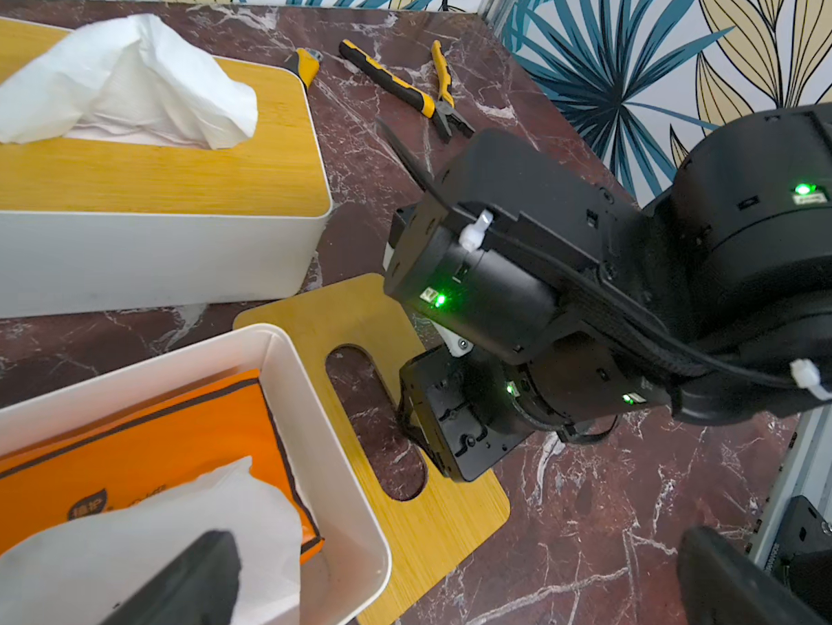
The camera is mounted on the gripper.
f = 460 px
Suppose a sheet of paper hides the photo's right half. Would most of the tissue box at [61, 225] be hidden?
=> no
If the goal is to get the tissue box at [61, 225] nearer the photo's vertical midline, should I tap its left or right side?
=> left
